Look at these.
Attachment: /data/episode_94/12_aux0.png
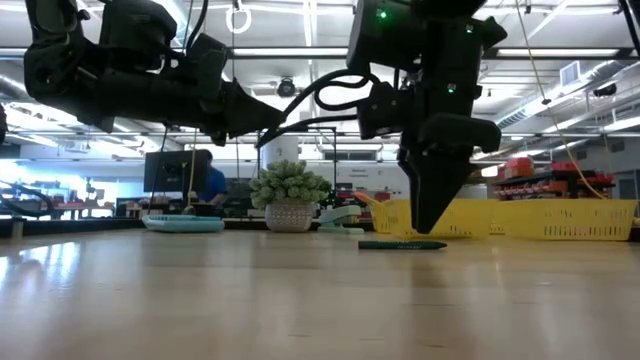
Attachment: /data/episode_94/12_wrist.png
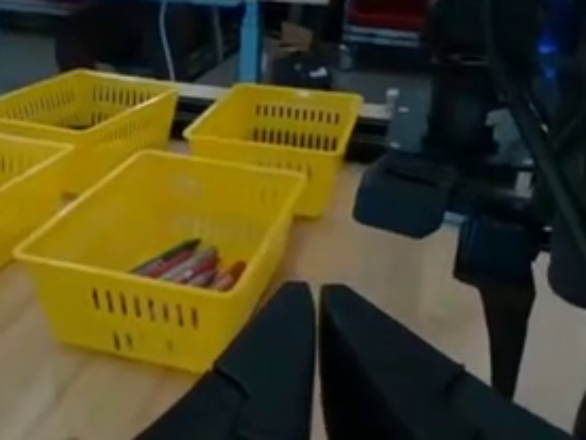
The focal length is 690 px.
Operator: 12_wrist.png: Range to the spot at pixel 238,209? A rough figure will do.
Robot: 44 centimeters
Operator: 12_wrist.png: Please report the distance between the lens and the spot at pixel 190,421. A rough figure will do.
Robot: 6 centimeters
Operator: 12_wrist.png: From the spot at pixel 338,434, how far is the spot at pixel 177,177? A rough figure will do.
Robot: 36 centimeters
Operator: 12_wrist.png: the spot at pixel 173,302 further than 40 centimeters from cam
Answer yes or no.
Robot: no
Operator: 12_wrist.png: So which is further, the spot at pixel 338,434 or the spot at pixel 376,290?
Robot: the spot at pixel 376,290
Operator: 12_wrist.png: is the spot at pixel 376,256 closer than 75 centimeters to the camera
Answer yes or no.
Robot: yes
